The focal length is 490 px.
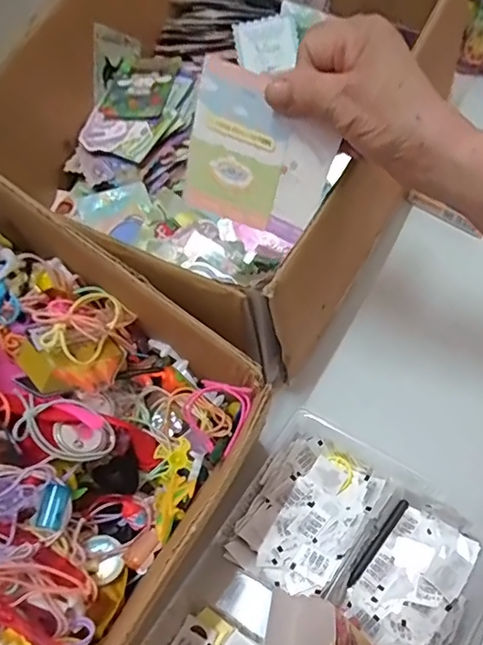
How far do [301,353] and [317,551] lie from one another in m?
0.173

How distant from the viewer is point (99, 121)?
0.564m

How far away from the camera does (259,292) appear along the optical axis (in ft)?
1.172

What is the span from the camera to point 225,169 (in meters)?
0.391

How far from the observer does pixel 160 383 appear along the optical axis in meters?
0.393

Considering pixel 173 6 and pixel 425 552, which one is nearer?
pixel 425 552

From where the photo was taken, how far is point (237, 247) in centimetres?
51.0

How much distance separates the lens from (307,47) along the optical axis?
360 millimetres

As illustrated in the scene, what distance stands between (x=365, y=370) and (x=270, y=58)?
1.032 feet

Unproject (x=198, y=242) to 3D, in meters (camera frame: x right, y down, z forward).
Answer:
(-0.035, -0.063, 0.504)

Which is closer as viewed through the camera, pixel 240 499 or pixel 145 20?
pixel 240 499

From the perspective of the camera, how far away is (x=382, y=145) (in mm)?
329

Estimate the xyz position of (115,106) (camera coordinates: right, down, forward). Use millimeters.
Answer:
(-110, -186, 562)

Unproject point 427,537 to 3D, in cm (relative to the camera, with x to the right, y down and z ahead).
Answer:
(15.7, 18.0, 36.2)

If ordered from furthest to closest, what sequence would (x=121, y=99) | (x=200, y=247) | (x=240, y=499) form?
(x=121, y=99), (x=200, y=247), (x=240, y=499)

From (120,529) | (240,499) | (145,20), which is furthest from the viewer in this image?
(145,20)

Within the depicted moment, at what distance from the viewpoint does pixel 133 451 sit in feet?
1.133

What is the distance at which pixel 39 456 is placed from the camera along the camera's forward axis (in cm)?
30.7

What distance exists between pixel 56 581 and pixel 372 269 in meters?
0.404

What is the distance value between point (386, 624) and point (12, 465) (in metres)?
0.288

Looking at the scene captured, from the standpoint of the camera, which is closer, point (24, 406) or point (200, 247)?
point (24, 406)

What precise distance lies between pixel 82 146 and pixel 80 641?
1.495 ft

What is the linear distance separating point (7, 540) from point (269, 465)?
18.9cm
